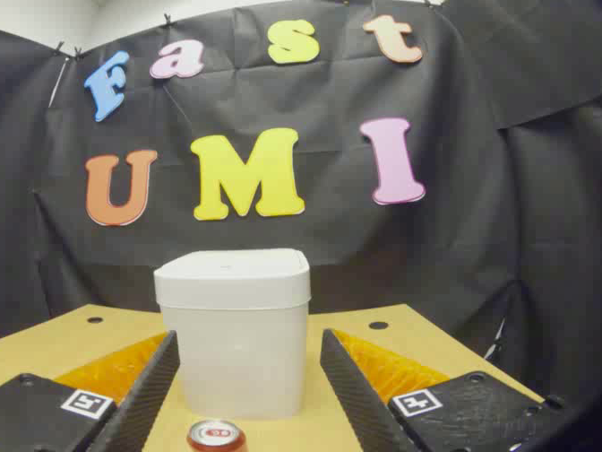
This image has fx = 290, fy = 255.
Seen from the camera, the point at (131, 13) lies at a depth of nine hundred sixty millimetres.
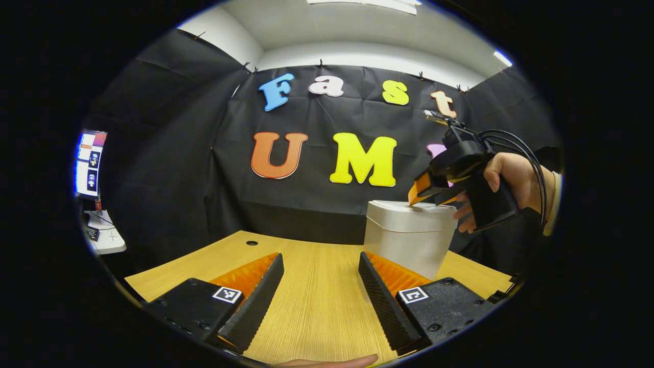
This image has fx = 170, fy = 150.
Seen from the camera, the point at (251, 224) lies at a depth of seven hundred fifty-three millimetres.
